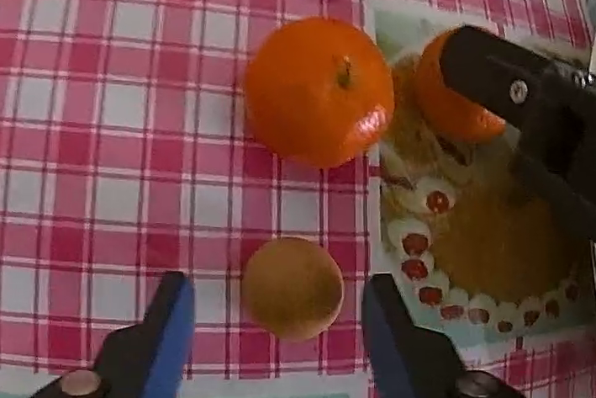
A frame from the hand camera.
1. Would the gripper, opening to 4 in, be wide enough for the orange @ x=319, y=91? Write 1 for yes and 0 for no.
1
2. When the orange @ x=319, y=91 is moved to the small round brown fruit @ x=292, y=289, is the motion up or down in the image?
Down.
